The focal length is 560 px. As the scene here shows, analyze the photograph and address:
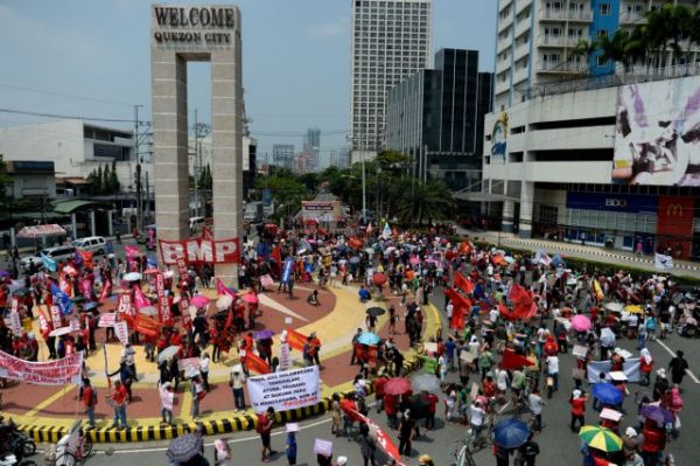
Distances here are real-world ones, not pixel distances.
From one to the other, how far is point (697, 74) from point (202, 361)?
45.8m

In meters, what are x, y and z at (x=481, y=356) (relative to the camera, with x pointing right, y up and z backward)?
(4.65, -4.38, -19.69)

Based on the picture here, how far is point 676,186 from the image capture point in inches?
1836

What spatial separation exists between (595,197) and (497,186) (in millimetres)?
16103

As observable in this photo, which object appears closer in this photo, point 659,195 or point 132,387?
point 132,387

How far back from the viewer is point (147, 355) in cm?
2159

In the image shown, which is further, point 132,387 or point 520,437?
point 132,387

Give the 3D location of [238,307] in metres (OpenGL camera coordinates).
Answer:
(-4.85, -3.25, -24.20)

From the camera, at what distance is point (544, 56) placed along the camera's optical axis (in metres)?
67.4

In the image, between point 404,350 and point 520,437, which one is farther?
point 404,350

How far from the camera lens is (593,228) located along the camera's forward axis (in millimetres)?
56375

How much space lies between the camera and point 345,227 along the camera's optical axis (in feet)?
229

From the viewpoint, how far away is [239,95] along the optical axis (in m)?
34.0

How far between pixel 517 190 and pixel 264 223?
30.9 metres

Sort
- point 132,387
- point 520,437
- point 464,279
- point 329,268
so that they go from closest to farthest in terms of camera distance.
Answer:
point 520,437 < point 132,387 < point 464,279 < point 329,268

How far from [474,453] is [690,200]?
4319 centimetres

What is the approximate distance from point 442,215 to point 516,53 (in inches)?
1022

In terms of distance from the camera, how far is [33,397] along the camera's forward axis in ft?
60.0

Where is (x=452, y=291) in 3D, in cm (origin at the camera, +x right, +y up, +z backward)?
(449, -257, -2445)

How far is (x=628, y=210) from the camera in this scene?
5325 centimetres

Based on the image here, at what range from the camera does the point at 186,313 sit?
23422 mm

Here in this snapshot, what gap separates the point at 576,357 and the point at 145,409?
15.5 meters

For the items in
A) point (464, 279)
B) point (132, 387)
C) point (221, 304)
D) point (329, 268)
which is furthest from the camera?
point (329, 268)
